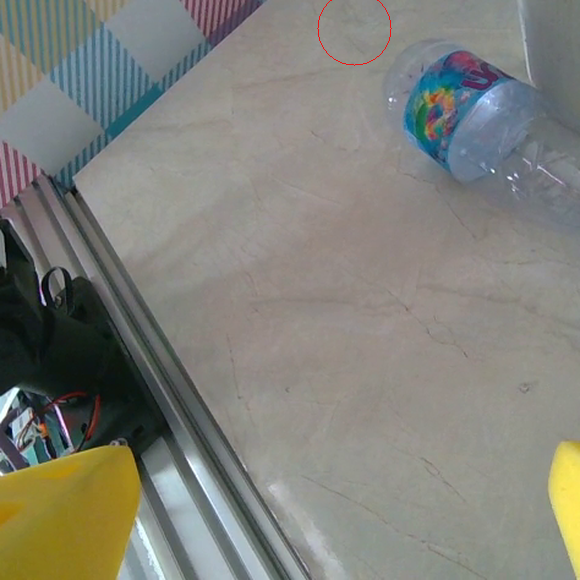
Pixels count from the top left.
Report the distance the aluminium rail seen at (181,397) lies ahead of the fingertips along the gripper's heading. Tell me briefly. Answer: About 220 mm.
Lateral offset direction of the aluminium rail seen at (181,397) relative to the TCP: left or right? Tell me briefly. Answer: Left!
